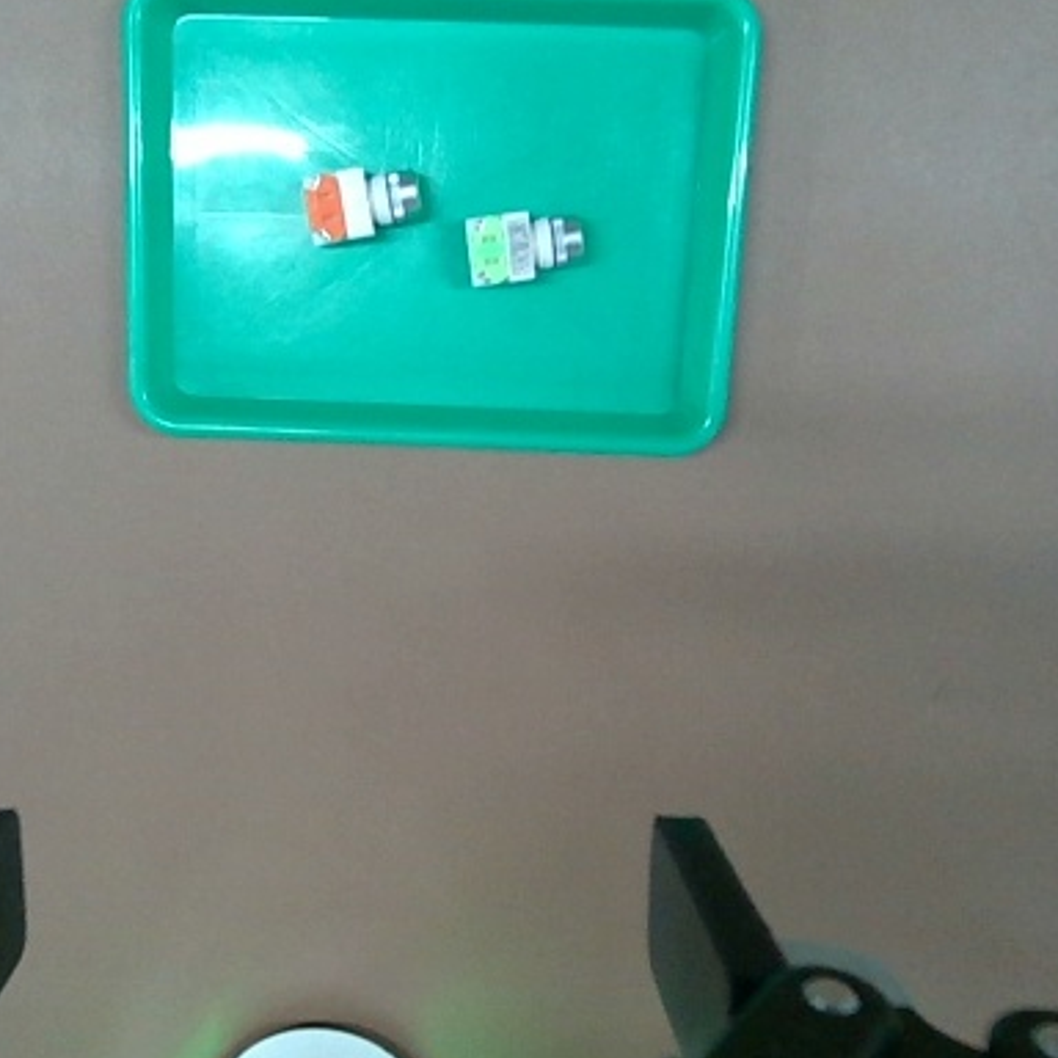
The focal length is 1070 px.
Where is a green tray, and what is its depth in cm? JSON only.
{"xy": [436, 425], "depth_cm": 61.3}
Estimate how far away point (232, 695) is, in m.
0.668
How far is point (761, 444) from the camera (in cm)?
62.5
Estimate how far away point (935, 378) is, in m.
0.614
